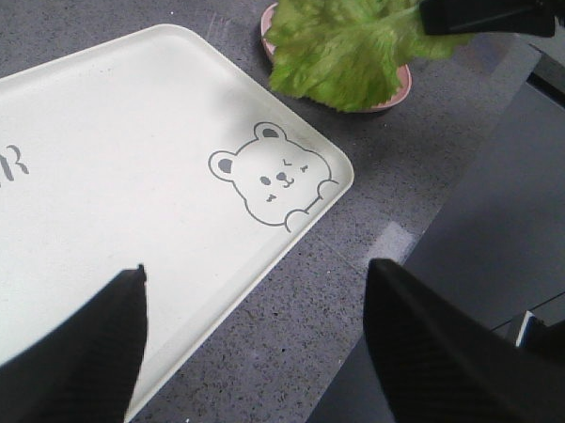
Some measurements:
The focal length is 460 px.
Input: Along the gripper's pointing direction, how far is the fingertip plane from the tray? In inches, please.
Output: 10.9 inches
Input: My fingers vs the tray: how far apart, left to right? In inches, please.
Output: 3.9 inches left
